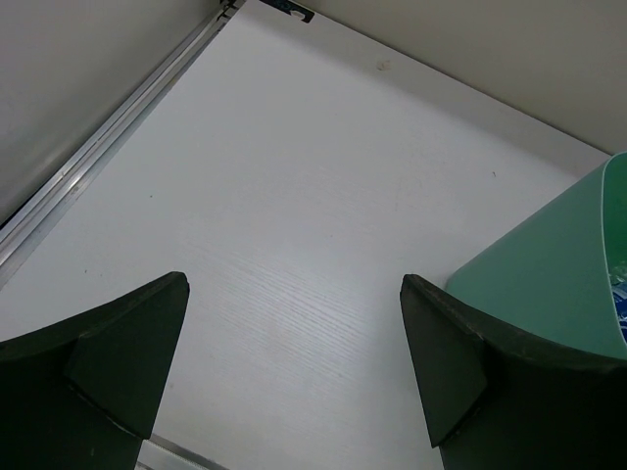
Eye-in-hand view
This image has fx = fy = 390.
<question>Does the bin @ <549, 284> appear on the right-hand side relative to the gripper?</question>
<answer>Yes</answer>
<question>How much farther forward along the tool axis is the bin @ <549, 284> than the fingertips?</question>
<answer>About 8.5 centimetres</answer>
